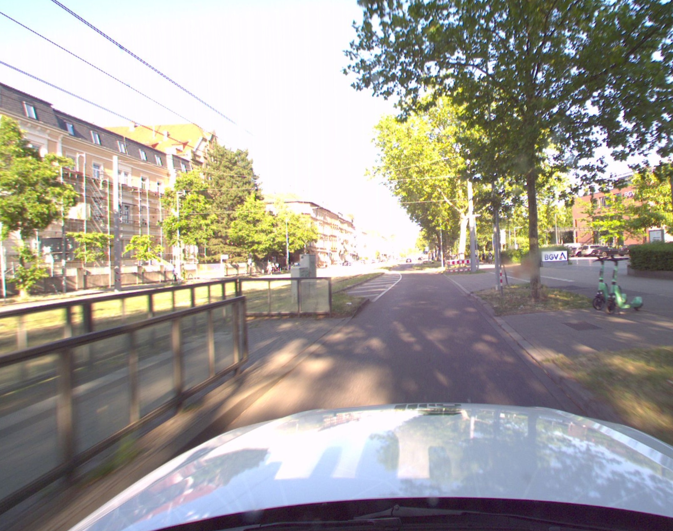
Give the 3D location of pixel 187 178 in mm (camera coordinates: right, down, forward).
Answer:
(-13662, -8384, 43302)

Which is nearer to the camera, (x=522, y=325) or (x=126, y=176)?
(x=522, y=325)

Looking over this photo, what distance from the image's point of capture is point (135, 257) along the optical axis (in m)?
50.1

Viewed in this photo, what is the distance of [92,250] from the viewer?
52039mm

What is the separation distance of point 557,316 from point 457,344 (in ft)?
10.2

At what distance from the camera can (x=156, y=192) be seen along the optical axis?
61.2 m

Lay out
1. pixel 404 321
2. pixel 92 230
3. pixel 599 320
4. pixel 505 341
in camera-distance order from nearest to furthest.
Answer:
pixel 505 341
pixel 599 320
pixel 404 321
pixel 92 230

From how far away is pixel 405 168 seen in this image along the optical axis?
117ft

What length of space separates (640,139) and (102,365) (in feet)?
40.7

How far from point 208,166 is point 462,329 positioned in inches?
2655

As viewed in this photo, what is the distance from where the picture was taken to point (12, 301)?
92.6ft

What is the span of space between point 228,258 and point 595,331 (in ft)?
216

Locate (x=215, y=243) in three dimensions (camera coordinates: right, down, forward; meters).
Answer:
(-18.24, -3.59, 71.53)

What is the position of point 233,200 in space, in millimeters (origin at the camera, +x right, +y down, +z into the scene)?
(-15511, -10354, 70757)

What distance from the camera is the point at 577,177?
39.1 ft

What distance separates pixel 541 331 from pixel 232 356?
16.5ft

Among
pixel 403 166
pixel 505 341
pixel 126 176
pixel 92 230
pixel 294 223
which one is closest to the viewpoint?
pixel 505 341

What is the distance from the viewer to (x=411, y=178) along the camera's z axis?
39690 mm

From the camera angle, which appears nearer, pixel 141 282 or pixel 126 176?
pixel 141 282

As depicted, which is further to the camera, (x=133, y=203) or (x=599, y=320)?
(x=133, y=203)

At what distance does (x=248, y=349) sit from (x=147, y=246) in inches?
1921

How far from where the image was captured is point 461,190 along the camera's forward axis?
126 ft

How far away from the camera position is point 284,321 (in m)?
9.68
